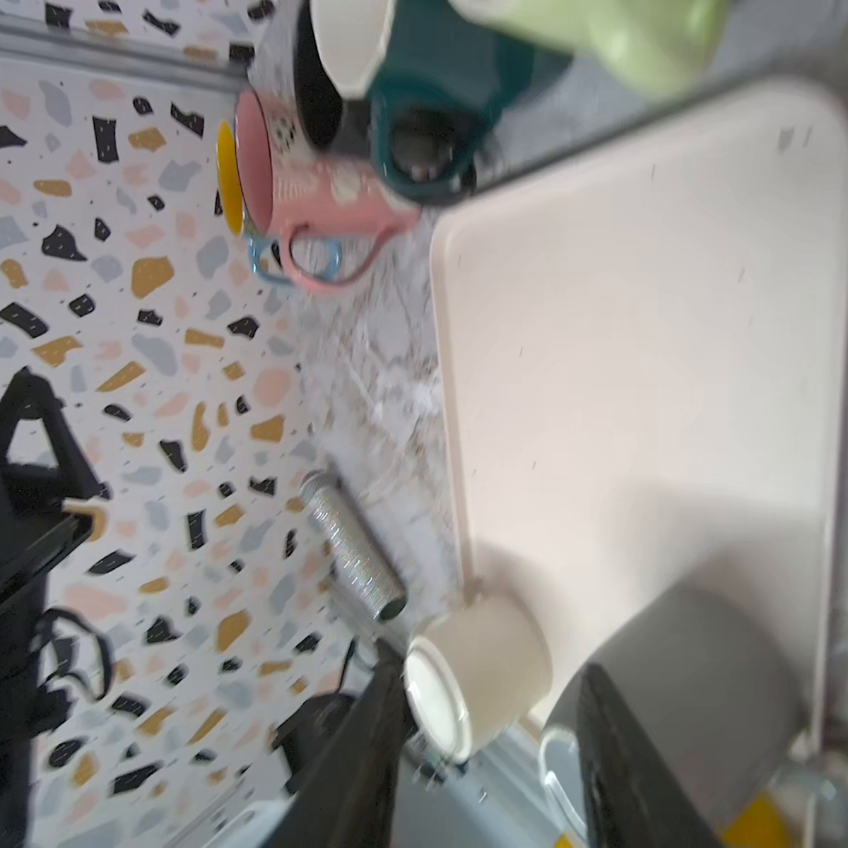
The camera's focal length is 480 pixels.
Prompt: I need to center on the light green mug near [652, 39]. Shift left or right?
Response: right

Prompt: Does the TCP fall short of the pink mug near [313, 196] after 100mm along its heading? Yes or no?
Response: yes

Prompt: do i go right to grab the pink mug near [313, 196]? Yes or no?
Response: no

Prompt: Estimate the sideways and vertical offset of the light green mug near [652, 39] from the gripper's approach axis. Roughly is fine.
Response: 0.05m to the right, then 0.12m up

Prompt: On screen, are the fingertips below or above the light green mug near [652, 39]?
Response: below

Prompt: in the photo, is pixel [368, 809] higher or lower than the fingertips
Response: lower

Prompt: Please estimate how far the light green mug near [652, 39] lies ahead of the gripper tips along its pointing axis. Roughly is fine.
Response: 0.11m

